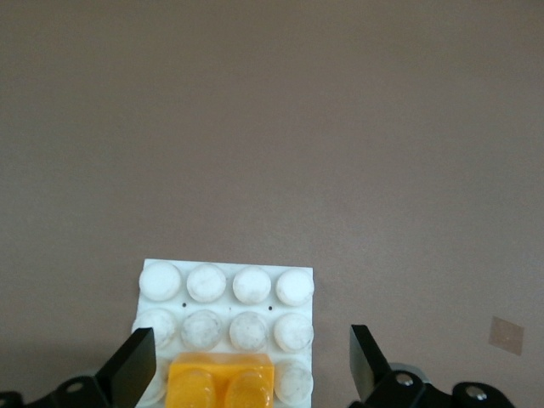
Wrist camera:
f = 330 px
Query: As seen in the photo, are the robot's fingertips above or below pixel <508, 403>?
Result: above
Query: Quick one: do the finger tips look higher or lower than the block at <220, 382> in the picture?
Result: higher
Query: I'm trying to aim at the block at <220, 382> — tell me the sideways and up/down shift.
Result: 0.8 inches left and 1.6 inches down
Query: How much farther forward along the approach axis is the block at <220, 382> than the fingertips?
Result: 0.8 inches
